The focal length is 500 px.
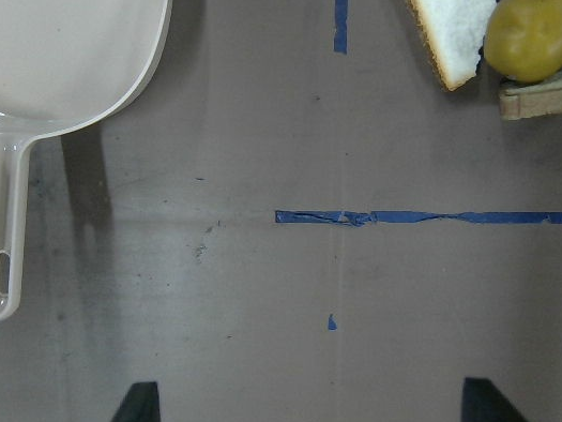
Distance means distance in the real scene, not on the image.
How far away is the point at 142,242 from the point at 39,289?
0.341 feet

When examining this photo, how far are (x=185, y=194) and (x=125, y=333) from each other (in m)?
0.14

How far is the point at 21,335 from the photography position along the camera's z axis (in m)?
0.44

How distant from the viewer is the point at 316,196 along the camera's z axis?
16.63 inches

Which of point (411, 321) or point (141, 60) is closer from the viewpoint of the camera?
point (141, 60)

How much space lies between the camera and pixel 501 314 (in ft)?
1.44

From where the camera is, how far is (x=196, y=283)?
435 millimetres

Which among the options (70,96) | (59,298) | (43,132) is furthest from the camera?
(59,298)

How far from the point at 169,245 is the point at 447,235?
0.784 ft

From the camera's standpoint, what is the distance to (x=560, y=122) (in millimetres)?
413

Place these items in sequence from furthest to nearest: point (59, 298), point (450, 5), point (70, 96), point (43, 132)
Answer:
1. point (59, 298)
2. point (70, 96)
3. point (450, 5)
4. point (43, 132)

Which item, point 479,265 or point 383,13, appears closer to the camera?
point 383,13

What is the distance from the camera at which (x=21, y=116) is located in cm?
41.2

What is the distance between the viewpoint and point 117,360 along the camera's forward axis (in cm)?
44.7

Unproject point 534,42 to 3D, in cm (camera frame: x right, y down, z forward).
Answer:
(17.7, -11.8, 35.1)

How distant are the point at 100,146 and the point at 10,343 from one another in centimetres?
20.0

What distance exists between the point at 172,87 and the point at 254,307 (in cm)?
20.1

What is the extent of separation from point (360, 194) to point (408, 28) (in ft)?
0.45

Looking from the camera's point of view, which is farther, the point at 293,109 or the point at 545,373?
the point at 545,373

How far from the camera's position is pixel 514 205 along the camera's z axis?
1.390ft

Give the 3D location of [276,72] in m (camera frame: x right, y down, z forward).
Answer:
(-0.004, -0.113, 0.406)

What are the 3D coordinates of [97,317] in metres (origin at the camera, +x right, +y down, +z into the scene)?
(-0.163, 0.095, 0.441)

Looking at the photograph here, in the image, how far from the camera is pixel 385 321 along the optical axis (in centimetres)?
44.1
